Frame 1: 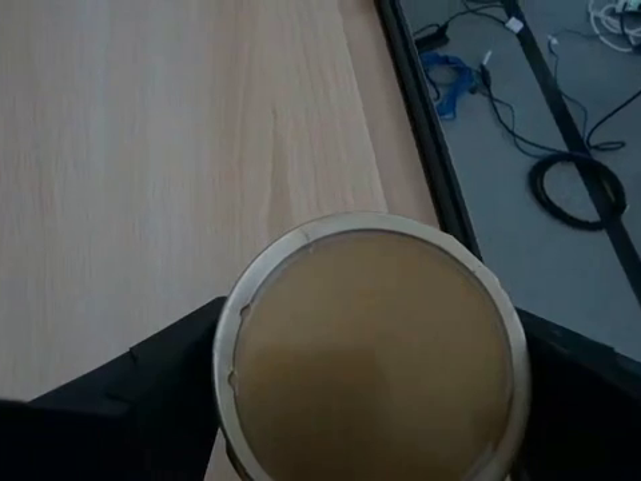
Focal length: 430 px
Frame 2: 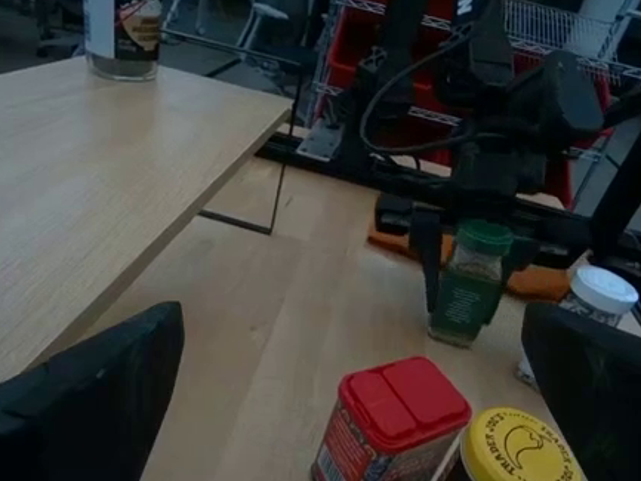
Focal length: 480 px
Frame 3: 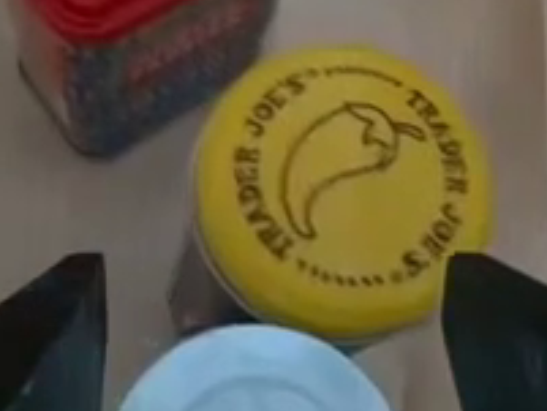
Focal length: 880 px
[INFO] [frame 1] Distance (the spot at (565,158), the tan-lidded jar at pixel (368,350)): 1.6 metres
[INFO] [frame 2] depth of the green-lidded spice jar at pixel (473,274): 0.4 metres
